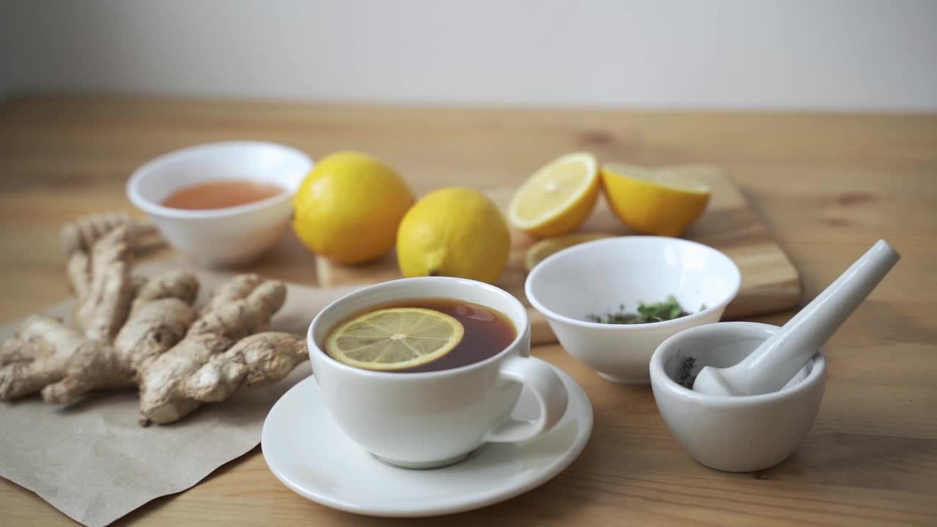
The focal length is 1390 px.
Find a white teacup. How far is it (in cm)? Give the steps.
Location: (435, 395)
Edges: (313, 370), (566, 395)
Apparent span = √((566 - 313)² + (395 - 370)²) = 254 px
Physical span ≈ 11.0 cm
Depth = focal length · physical span / apparent span = 1390 · 11.0 / 254 = 60.2 cm
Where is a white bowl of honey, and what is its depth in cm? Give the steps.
Location: (220, 197)
Edges: (136, 206), (295, 190)
Apparent span = √((295 - 136)² + (206 - 190)²) = 160 px
Physical span ≈ 10.6 cm
Depth = focal length · physical span / apparent span = 1390 · 10.6 / 160 = 92.1 cm
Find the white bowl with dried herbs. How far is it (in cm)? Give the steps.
Location: (629, 298)
Edges: (534, 307), (740, 277)
Apparent span = √((740 - 534)² + (307 - 277)²) = 208 px
Physical span ≈ 11.2 cm
Depth = focal length · physical span / apparent span = 1390 · 11.2 / 208 = 74.8 cm
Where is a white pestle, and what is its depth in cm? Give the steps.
Location: (800, 332)
Edges: (710, 394), (896, 253)
Apparent span = √((896 - 710)² + (394 - 253)²) = 233 px
Physical span ≈ 10.4 cm
Depth = focal length · physical span / apparent span = 1390 · 10.4 / 233 = 62.0 cm
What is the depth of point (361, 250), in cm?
85.6
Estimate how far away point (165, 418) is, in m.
0.700
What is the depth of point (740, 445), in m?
0.613
